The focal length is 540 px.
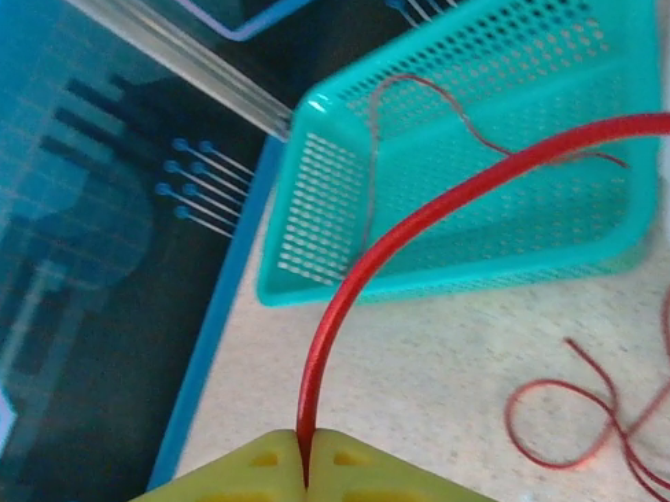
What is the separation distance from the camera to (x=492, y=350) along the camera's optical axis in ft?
1.448

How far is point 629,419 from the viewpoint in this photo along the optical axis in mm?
354

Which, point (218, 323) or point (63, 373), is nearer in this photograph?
point (63, 373)

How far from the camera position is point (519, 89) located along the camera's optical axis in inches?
20.37

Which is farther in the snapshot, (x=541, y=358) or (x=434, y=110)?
(x=434, y=110)

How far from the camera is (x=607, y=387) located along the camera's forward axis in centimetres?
37.1

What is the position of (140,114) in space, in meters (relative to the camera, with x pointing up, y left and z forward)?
(0.192, 0.274, 0.742)

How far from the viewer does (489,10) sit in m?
0.463

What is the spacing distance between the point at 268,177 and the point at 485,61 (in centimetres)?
44.7

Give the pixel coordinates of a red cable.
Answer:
(445, 203)

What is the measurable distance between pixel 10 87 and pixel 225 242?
13.97 inches

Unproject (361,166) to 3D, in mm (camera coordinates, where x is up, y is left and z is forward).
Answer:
(98, -30, 630)

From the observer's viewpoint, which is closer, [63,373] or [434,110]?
[434,110]

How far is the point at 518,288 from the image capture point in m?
0.448

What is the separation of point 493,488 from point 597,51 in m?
0.363

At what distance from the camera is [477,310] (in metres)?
0.467

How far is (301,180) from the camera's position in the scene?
580 mm

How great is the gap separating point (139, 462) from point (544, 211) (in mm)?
619
